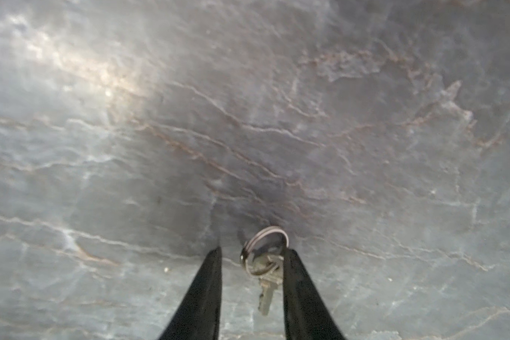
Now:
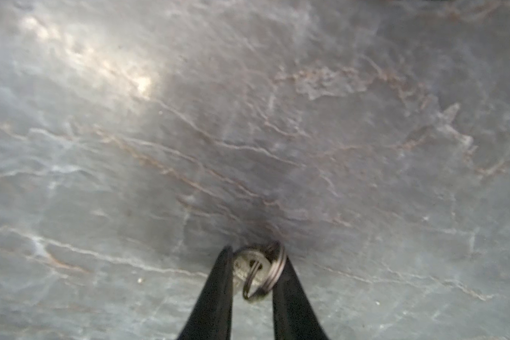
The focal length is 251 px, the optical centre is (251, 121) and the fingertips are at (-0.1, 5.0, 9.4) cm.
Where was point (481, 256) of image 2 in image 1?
[483, 227]
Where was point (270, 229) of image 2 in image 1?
[291, 210]
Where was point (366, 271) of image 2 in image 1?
[379, 247]
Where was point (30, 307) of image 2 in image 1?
[56, 304]
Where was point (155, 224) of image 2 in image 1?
[184, 211]
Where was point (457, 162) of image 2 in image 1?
[459, 136]
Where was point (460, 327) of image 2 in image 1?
[465, 299]
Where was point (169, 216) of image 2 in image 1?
[197, 201]
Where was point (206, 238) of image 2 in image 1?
[232, 222]
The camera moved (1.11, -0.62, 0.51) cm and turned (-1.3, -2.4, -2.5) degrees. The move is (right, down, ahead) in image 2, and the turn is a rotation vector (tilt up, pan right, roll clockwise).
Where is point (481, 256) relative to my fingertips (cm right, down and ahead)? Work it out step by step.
Same point in image 1: (483, 227)
Lens distortion: small
With the camera's turn undone = (483, 227) rotated by (1.3, 2.4, 2.5) degrees = (496, 235)
Parallax in y = 235 - 256 = -21 px
Pixels from centre = 235 - 121 = 114 px
Depth = (focal length × move down - pixels from centre × move ahead) / parallax = (251 × (-0.62) - 114 × 0.51) / (-21) = (-155.62 - 58.14) / (-21) = -213.76 / (-21) = 10.2 cm
Right of the camera ≈ 9.3 cm
Down from the camera ≈ 5.2 cm
From the fingertips = (right, down, depth) - fingertips = (9.3, 5.2, 10.2) - (-0.1, 5.0, 9.4) = (9.4, 0.2, 0.8) cm
Between the fingers? no
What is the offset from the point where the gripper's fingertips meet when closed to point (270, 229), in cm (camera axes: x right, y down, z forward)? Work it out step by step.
Same point in image 1: (291, 210)
Lens distortion: small
With the camera's turn undone = (291, 210) rotated by (1.3, 2.4, 2.5) degrees = (298, 206)
Parallax in x = 298 - 270 = 28 px
Pixels from centre = 298 - 251 = 47 px
Depth = (focal length × move right - pixels from centre × move ahead) / parallax = (251 × 1.11 - 47 × 0.51) / 28 = (278.61 - 23.97) / 28 = 254.64 / 28 = 9.1 cm
Right of the camera ≈ 0.7 cm
Down from the camera ≈ 3.7 cm
From the fingertips = (right, down, depth) - fingertips = (0.7, 3.7, 9.1) - (-0.1, 5.0, 9.4) = (0.8, -1.3, -0.3) cm
Between the fingers? maybe
